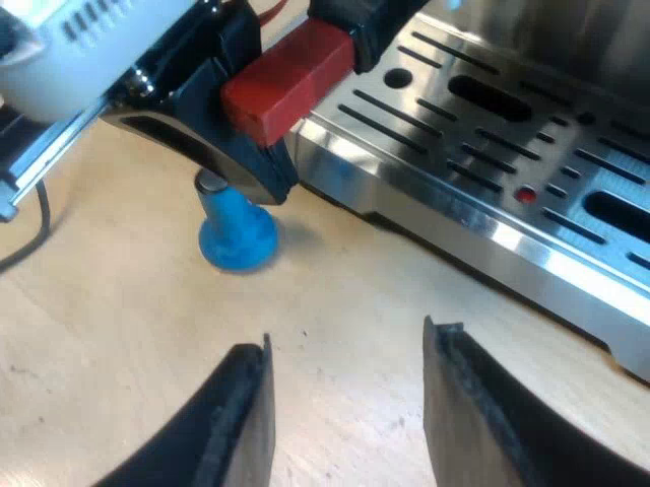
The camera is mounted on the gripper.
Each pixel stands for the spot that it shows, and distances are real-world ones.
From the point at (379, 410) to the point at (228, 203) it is 14.0 cm.
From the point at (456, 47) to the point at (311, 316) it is 19.4 cm.
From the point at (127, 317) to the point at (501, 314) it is 22.5 cm.
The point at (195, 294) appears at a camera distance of 38.6 cm.
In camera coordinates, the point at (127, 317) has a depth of 38.2 cm.
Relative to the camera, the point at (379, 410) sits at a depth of 33.8 cm.
